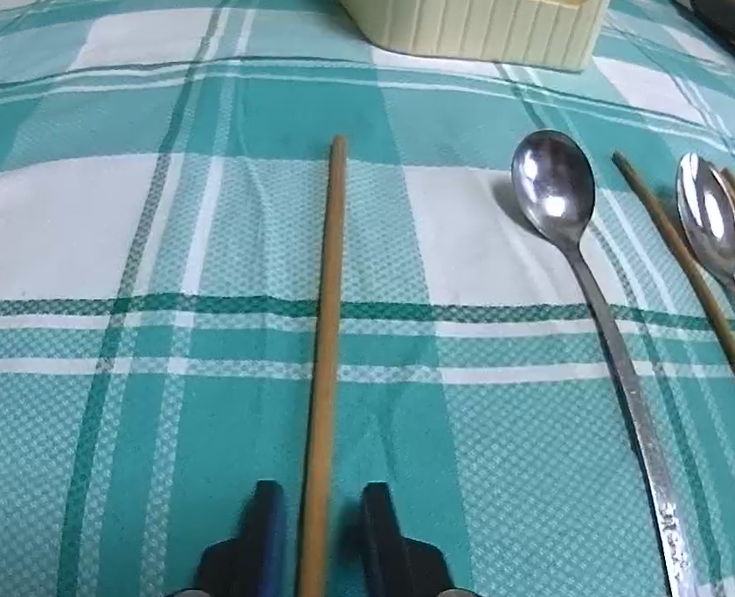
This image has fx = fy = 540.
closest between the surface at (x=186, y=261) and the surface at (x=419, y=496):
The surface at (x=419, y=496)
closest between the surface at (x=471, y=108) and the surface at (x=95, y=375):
The surface at (x=95, y=375)
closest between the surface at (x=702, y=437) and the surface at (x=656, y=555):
The surface at (x=656, y=555)
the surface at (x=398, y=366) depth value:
5.9 in
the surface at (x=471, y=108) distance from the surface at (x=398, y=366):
6.3 in
